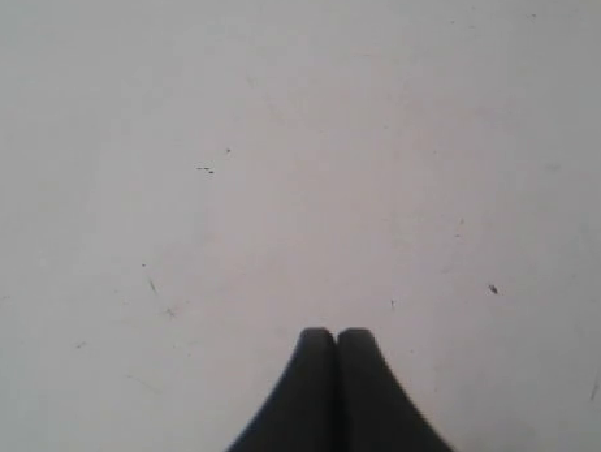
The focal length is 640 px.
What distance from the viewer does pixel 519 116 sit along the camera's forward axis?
12.53 inches

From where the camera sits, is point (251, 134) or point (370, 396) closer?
point (370, 396)

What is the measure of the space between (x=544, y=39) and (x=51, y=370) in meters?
0.303

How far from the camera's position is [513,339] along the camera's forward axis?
236mm

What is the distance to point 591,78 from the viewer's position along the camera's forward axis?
13.08 inches

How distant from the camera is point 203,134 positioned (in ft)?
1.095

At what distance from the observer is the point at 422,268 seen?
26.1cm

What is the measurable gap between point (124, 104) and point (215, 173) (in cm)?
8.3

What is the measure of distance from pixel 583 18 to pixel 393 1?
0.374 feet

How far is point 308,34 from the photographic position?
0.387m

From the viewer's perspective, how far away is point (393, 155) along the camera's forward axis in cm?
30.9

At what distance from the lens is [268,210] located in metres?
0.292

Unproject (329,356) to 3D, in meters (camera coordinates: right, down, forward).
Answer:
(0.005, 0.021, 0.104)

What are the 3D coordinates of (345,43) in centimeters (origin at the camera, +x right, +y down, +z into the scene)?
(2.7, -10.8, 37.7)

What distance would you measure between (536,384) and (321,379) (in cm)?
15.3

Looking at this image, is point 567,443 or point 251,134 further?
point 251,134

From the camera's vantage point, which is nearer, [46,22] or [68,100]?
[68,100]

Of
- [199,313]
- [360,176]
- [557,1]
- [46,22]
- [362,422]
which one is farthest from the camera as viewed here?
[46,22]

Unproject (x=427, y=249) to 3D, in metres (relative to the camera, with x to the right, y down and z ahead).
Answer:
(0.053, 0.010, 0.268)

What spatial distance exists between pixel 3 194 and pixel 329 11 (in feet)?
0.721

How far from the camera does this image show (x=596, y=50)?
34.8 centimetres

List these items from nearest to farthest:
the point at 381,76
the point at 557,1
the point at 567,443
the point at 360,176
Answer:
the point at 567,443 < the point at 360,176 < the point at 381,76 < the point at 557,1

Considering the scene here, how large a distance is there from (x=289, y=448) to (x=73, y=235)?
23.9cm
